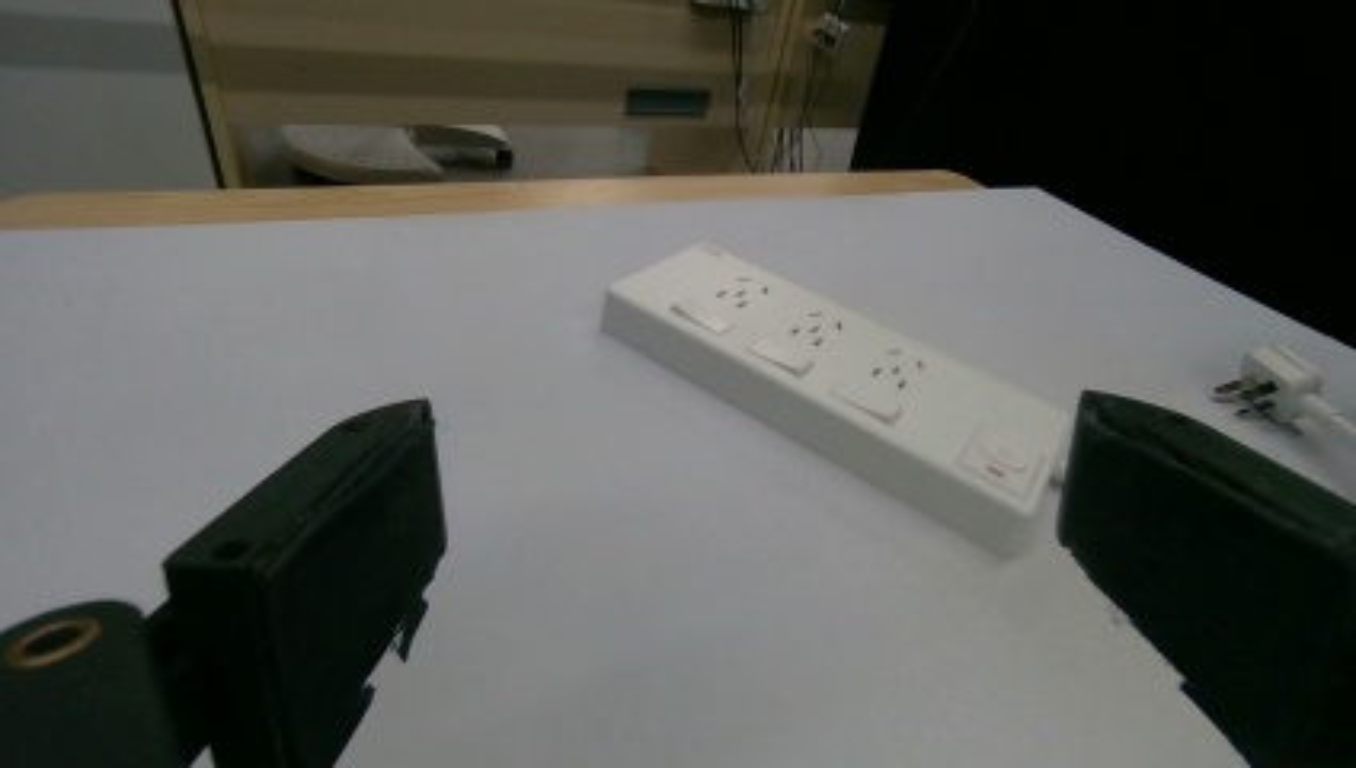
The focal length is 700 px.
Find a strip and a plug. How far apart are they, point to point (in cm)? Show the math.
Strip: pixel (833, 376), depth ≈ 31.2 cm
Plug: pixel (1271, 382), depth ≈ 38.1 cm
Difference across the image ≈ 25.9 cm
Depth difference = 38.1 − 31.2 = 6.9 cm
Straight-line distance = √(difference across the image² + depth difference²) = √(25.9² + 6.9²) = 26.8 cm
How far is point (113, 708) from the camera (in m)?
0.050
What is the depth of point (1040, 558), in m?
0.276
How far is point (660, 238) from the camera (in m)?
0.452
